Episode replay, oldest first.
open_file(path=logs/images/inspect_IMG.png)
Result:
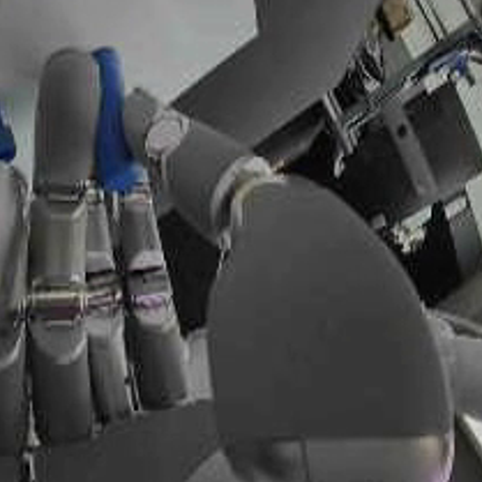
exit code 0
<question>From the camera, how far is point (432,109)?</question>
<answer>~36.7 inches.</answer>
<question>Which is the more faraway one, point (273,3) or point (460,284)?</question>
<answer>Point (460,284).</answer>
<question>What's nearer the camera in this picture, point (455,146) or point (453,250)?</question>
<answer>Point (455,146).</answer>
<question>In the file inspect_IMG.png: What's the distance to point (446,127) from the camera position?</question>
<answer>~35.2 inches.</answer>
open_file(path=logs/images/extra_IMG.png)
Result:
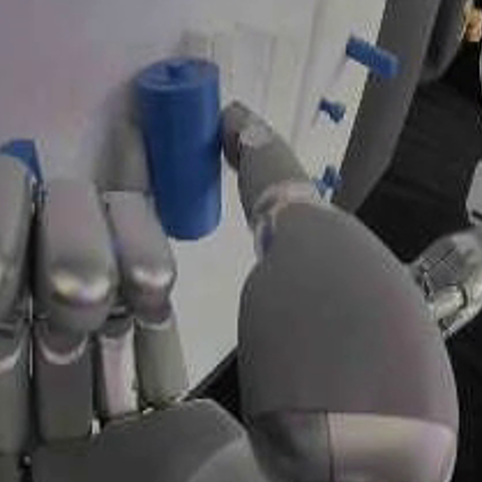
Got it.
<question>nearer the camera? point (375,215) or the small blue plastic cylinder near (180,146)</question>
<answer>The small blue plastic cylinder near (180,146).</answer>
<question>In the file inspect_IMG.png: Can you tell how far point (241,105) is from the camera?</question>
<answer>~12.9 inches.</answer>
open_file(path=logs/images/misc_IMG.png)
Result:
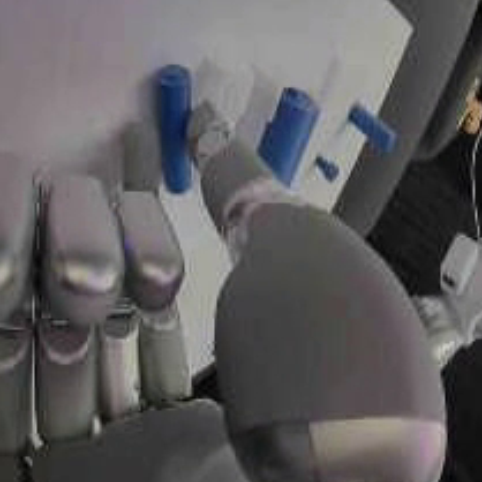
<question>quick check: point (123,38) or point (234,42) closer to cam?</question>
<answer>Point (123,38).</answer>
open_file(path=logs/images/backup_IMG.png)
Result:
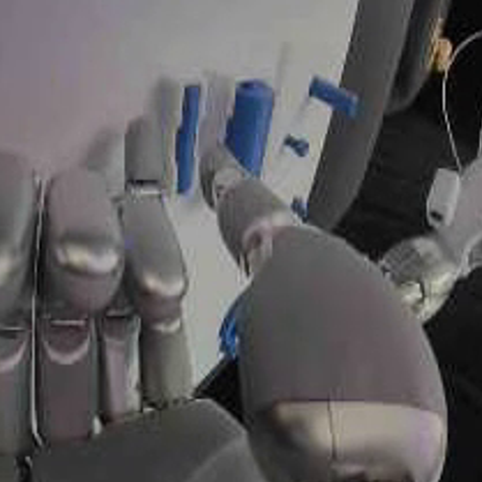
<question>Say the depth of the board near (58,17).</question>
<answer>~3.3 inches.</answer>
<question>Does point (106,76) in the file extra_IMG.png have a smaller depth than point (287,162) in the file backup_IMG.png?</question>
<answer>Yes.</answer>
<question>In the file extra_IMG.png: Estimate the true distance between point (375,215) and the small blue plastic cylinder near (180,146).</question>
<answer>~48.5 inches.</answer>
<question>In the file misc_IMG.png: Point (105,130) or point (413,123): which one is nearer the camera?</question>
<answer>Point (105,130).</answer>
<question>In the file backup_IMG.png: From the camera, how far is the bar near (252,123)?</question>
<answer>~6.5 inches.</answer>
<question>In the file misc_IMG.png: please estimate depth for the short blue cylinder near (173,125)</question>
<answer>~4.7 inches.</answer>
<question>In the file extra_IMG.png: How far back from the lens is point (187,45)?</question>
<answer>~4.6 inches.</answer>
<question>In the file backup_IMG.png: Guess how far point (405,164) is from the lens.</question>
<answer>~71.9 inches.</answer>
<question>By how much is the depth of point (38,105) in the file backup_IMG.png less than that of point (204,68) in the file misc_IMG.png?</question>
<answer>1.4 inches.</answer>
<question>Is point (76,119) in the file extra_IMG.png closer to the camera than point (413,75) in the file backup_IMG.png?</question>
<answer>Yes.</answer>
